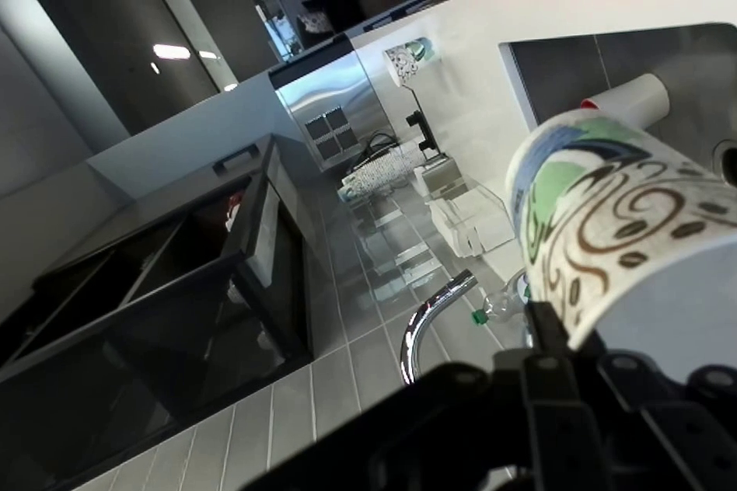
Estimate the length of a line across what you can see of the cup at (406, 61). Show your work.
Real size ≈ 11.5 cm
Endpoints: (388, 69), (434, 51)
Size in pixels = √((434 - 388)² + (69 - 51)²) = 49 px
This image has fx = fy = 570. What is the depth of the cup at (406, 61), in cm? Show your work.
Depth = focal length · real size / size in pixels = 570 · 11.5 / 49 = 133.8 cm
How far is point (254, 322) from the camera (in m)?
1.43
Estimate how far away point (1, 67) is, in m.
3.23
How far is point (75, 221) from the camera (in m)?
2.78
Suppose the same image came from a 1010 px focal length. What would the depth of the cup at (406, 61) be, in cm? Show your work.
Depth = focal length · real size / size in pixels = 1010 · 11.5 / 49 = 237.0 cm
